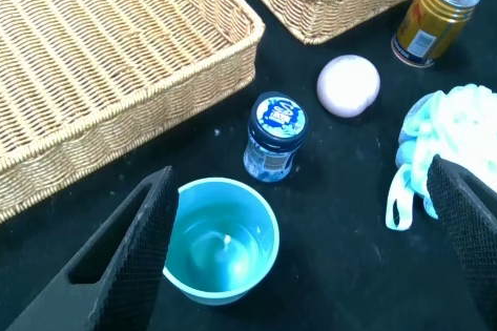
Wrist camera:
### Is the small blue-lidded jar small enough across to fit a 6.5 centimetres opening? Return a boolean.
True

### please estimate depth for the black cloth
Approx. 30.1 centimetres.

